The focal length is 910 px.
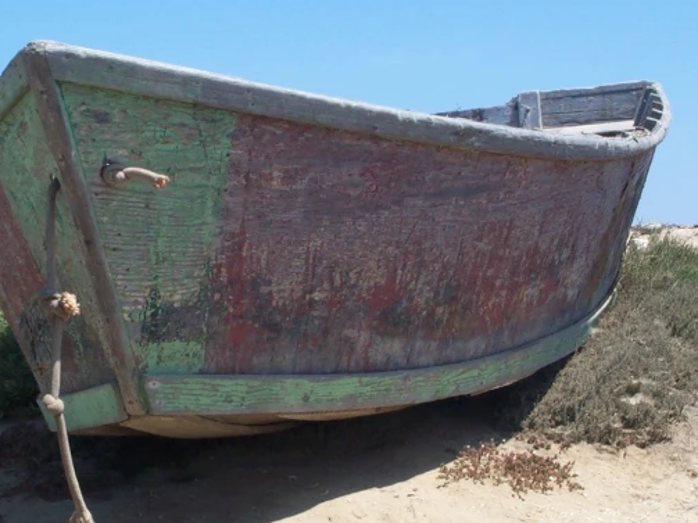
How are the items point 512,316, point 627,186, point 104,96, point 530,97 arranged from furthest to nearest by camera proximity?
point 530,97
point 627,186
point 512,316
point 104,96

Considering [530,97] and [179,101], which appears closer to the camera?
[179,101]

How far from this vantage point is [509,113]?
8148 mm

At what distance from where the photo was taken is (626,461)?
493cm

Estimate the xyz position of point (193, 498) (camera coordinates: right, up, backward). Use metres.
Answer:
(-0.76, -1.16, -4.42)

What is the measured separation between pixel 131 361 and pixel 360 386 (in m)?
1.10

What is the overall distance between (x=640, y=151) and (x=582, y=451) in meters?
1.99

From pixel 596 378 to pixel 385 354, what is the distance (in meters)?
1.77

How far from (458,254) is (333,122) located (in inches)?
42.6

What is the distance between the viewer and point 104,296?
3400 mm

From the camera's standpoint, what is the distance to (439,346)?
4.47m

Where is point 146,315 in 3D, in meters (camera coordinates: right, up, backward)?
(-0.78, -0.21, -3.47)

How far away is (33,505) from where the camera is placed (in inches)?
177

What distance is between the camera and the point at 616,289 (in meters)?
6.84

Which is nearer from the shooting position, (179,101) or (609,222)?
(179,101)

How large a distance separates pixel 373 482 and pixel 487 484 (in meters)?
0.57

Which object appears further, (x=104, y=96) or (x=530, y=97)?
(x=530, y=97)

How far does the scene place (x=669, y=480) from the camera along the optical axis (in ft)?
15.6

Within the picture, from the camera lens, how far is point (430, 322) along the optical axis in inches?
172

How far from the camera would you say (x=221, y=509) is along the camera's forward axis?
4275 mm

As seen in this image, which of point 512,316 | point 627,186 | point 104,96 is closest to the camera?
point 104,96

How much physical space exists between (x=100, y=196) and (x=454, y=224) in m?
1.68

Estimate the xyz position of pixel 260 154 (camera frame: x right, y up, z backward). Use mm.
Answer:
(-341, 409, -3502)
